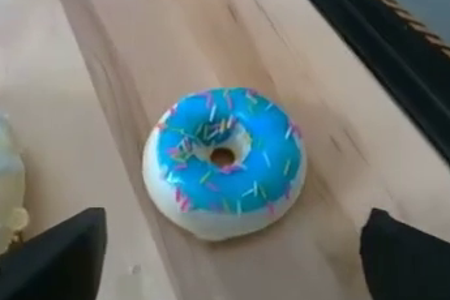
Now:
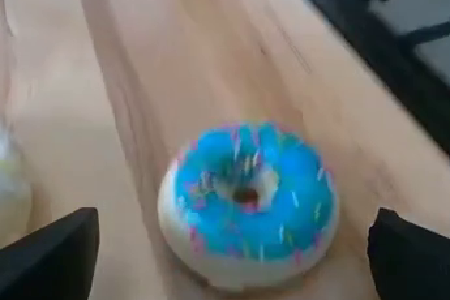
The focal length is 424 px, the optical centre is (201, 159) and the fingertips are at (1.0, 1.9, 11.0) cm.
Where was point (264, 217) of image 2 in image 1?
[239, 175]
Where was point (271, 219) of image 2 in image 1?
[246, 177]
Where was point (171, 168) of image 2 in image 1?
[152, 134]
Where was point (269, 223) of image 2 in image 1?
[244, 181]
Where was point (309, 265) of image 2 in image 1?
[281, 213]
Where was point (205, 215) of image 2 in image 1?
[187, 178]
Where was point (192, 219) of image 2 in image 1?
[175, 182]
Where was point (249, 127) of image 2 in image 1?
[223, 92]
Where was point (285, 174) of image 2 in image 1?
[257, 136]
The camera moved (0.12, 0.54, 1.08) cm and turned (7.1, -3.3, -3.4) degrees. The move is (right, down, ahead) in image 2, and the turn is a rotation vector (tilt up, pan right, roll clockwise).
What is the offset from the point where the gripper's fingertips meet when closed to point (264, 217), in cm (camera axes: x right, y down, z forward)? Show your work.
In image 1: (239, 175)
Lens distortion: small
Without the rotation = (239, 175) rotated by (-7.1, 3.3, 3.4) degrees = (262, 231)
Parallax in y = 231 − 217 = 14 px
Pixels from centre = 231 − 159 = 72 px
Depth = (focal length × move down − pixels from centre × move ahead) / parallax = (424 × 0.54 − 72 × 1.08) / 14 = (228.96 − 77.76) / 14 = 151.2 / 14 = 10.8 cm
Right of the camera = (x − centre x) × depth / focal length = (264 − 201) × 10.8 / 424 = 1.6 cm
Down from the camera = (y − centre y) × depth / focal length = (217 − 159) × 10.8 / 424 = 1.5 cm
Offset = (right, down, depth) − fingertips = (1.6, 1.5, 10.8) − (1.0, 1.9, 11.0) = (0.6, -0.4, -0.2) cm
Would closing now pinch that exact spot? yes
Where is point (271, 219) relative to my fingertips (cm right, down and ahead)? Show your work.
In image 1: (246, 177)
Lens distortion: small
Without the rotation = (246, 177) rotated by (-7.1, 3.3, 3.4) degrees = (269, 234)
Parallax in y = 234 − 219 = 15 px
Pixels from centre = 234 − 159 = 75 px
Depth = (focal length × move down − pixels from centre × move ahead) / parallax = (424 × 0.54 − 75 × 1.08) / 15 = (228.96 − 81) / 15 = 147.96 / 15 = 9.9 cm
Right of the camera = (x − centre x) × depth / focal length = (271 − 201) × 9.9 / 424 = 1.6 cm
Down from the camera = (y − centre y) × depth / focal length = (219 − 159) × 9.9 / 424 = 1.4 cm
Offset = (right, down, depth) − fingertips = (1.6, 1.4, 9.9) − (1.0, 1.9, 11.0) = (0.6, -0.5, -1.1) cm
Would closing now pinch that exact spot? yes
